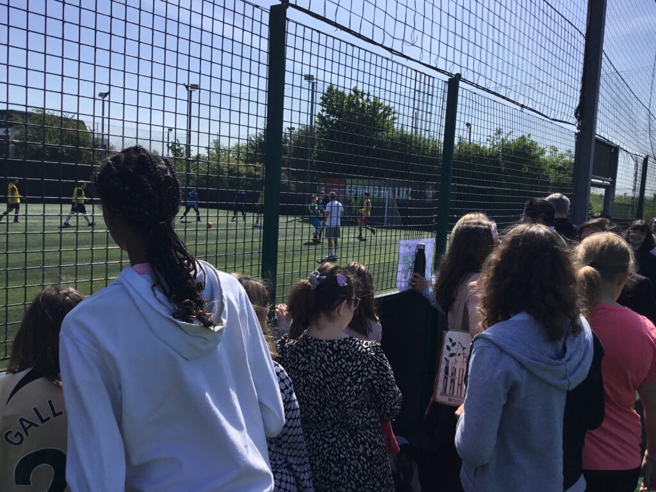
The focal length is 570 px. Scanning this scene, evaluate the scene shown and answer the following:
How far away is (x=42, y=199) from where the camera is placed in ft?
8.35

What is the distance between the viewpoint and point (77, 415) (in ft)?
4.67

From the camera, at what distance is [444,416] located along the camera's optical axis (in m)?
3.39

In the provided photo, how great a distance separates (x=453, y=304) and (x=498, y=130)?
134 inches

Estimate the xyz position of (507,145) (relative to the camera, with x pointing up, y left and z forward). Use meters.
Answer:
(1.16, -2.07, 6.60)

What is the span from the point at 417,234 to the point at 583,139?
435 centimetres

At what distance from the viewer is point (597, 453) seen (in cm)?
281

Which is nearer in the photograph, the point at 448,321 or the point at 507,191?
the point at 448,321

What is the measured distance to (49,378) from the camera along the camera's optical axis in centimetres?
217

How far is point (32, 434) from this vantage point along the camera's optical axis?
2088 millimetres

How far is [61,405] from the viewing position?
2148mm

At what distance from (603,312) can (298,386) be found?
5.28ft

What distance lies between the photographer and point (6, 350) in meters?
2.65

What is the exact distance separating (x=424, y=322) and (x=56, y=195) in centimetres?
327

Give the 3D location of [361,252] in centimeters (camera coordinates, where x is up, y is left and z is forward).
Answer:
(-6, -31, 520)

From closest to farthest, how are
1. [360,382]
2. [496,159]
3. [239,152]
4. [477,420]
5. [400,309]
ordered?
[477,420] → [360,382] → [239,152] → [400,309] → [496,159]

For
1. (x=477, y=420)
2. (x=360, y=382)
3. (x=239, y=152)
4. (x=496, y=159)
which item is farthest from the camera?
(x=496, y=159)

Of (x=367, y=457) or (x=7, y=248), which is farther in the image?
(x=367, y=457)

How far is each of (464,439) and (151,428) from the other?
50.4 inches

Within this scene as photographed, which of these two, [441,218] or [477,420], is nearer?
[477,420]

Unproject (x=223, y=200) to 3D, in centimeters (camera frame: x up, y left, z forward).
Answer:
(26, 60, 325)

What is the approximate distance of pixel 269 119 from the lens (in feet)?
11.0

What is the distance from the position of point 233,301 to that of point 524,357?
3.73 ft
